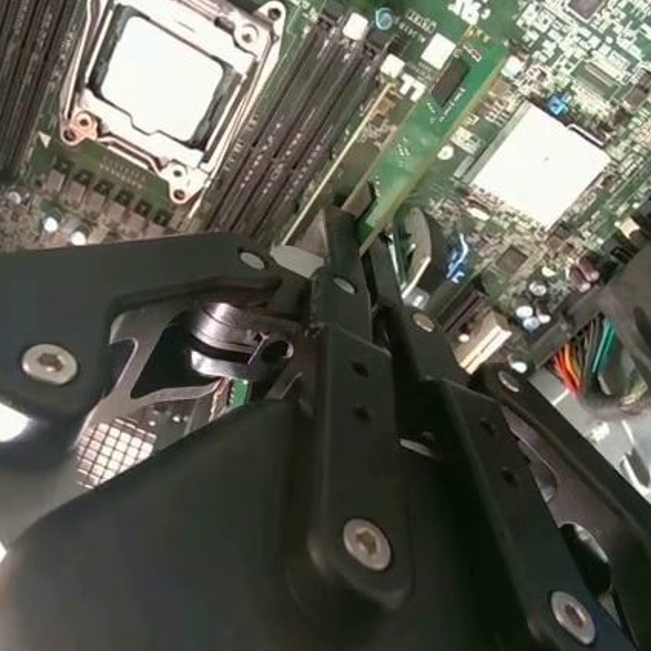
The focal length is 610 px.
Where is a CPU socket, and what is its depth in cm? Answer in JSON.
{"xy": [172, 66], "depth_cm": 25.2}
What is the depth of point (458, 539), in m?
0.081
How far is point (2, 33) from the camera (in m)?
0.253
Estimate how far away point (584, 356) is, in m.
0.285
